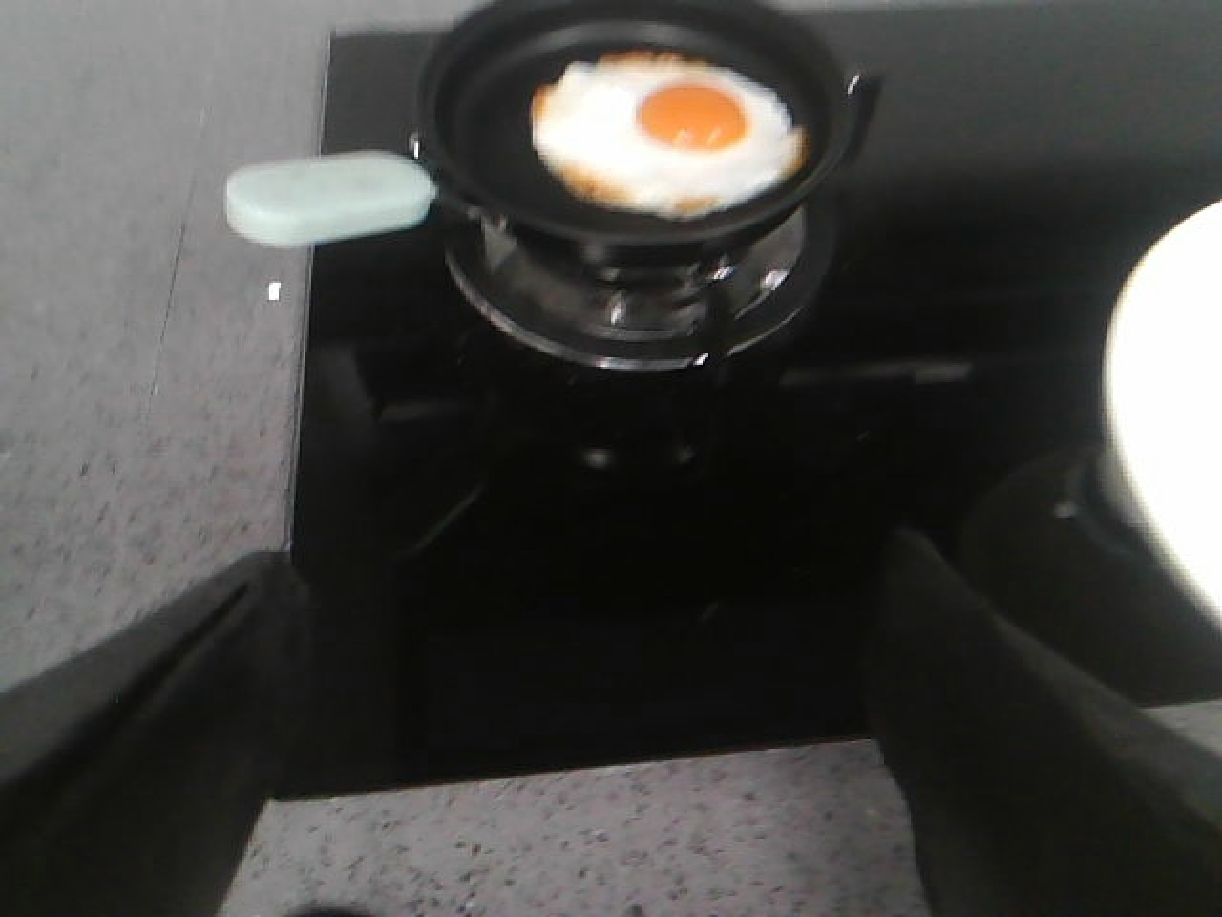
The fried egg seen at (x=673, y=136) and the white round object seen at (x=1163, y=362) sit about nineteen centimetres from each other.
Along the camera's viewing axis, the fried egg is thirty-six centimetres out.
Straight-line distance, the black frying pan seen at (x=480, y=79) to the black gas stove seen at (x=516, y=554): twenty centimetres.
